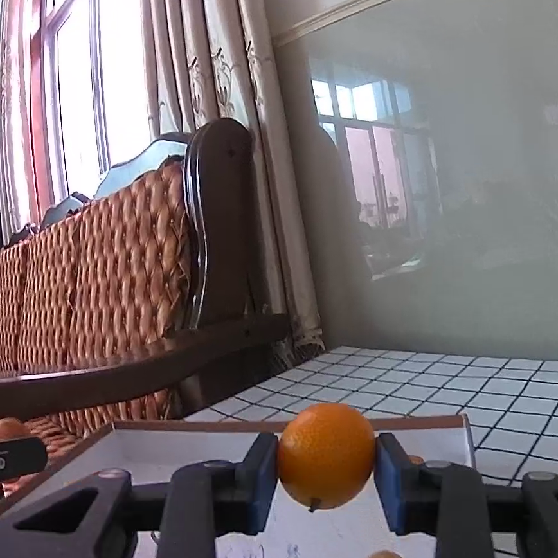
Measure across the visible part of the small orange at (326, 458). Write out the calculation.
Physical span ≈ 3.0 cm
Endpoints: (326, 403), (326, 509)
Span in the image = 509 − 403 = 106 px
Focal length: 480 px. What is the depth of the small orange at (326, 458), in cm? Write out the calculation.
Distance from the camera = focal length × physical span / span in the image = 480 × 3.0 / 106 = 13.6 cm
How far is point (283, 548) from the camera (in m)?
0.29
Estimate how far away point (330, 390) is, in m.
0.58
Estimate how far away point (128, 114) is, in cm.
124.8
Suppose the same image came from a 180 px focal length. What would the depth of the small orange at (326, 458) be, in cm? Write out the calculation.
Distance from the camera = focal length × physical span / span in the image = 180 × 3.0 / 106 = 5.1 cm
